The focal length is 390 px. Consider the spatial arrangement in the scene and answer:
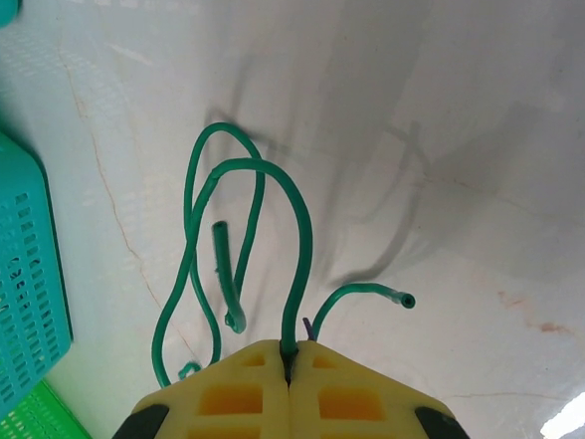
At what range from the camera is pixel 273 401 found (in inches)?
2.53

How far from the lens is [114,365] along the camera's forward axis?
0.301 metres

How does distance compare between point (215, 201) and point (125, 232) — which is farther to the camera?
point (125, 232)

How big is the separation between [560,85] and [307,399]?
0.080 m

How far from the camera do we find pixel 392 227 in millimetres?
115

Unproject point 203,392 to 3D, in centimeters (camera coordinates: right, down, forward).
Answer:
(-1.6, 3.0, 6.8)

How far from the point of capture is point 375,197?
0.115 meters

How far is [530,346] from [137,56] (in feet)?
0.544

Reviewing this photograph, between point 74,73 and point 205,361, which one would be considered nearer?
point 74,73

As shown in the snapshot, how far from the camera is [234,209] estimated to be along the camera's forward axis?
0.501ft

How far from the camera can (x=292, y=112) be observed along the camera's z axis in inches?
4.75

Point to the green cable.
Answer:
(303, 244)

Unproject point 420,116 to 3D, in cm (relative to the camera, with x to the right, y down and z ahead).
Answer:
(3.2, -2.6, 9.9)

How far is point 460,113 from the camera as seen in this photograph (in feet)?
0.307

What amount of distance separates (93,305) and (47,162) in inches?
4.17

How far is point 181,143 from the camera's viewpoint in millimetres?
156

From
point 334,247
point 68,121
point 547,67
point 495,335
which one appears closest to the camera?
point 547,67

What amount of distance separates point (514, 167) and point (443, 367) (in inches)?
2.64
